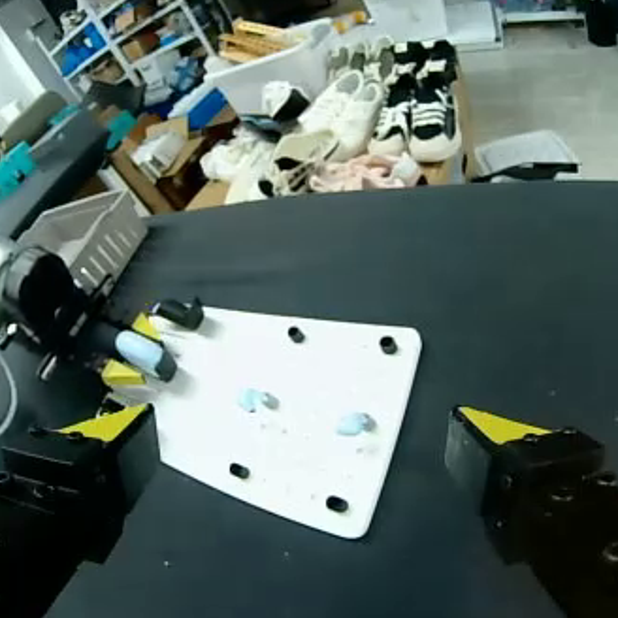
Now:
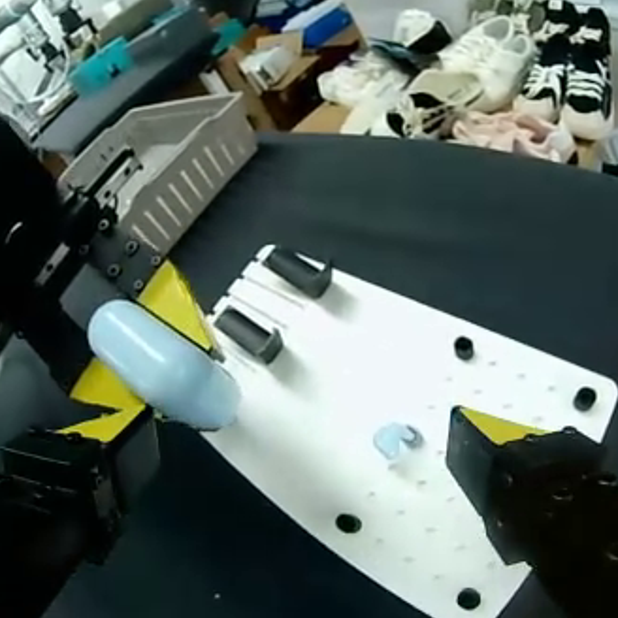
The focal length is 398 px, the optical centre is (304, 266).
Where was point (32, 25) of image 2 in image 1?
out of view
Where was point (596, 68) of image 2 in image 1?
[436, 97]
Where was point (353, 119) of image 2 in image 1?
[233, 192]
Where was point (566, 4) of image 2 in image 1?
[411, 44]
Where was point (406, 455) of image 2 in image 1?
[270, 414]
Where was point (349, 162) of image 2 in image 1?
[214, 228]
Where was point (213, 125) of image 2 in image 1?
[109, 217]
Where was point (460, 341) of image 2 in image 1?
[291, 330]
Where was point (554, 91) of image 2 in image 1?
[402, 127]
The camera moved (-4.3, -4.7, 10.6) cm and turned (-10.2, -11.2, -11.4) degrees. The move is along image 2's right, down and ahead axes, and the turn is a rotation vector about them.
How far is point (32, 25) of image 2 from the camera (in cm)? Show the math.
In image 1: out of view, so can't triangulate
Estimated depth ≈ 133.5 cm
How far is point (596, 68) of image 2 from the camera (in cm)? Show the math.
In image 1: (436, 97)
Lens distortion: too large to triangulate
Estimated depth ≈ 54.6 cm
